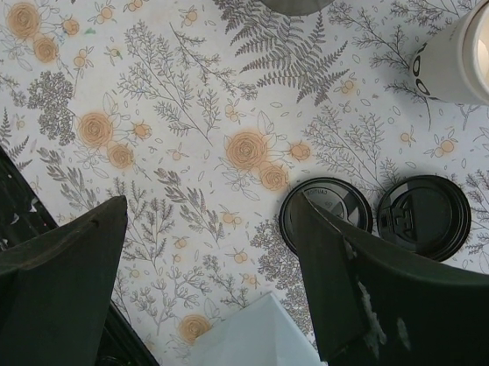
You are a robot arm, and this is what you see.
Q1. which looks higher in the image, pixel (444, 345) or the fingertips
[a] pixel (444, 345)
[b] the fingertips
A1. [b] the fingertips

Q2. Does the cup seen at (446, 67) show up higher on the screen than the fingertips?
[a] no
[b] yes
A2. [b] yes

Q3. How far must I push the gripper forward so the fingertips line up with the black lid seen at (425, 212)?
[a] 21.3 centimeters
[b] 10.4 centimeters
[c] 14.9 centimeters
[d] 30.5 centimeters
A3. [b] 10.4 centimeters

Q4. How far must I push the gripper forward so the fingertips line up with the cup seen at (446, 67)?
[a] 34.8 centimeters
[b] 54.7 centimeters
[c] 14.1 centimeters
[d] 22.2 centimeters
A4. [c] 14.1 centimeters

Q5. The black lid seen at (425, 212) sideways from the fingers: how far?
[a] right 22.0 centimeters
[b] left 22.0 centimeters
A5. [a] right 22.0 centimeters

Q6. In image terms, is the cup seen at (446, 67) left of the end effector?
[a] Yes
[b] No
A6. [b] No

